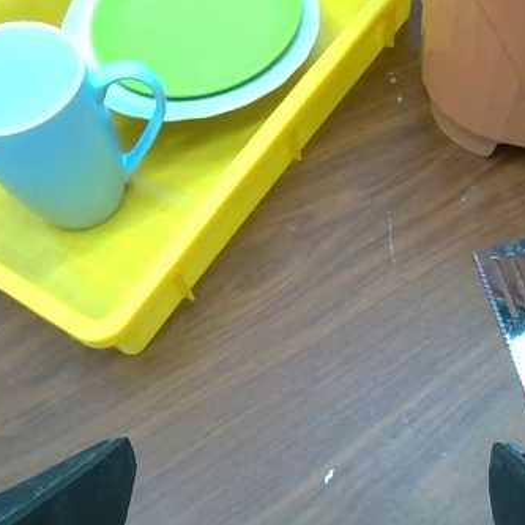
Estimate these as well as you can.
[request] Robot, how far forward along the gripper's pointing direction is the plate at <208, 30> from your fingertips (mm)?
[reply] 372
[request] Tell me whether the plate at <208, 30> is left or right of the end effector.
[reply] left
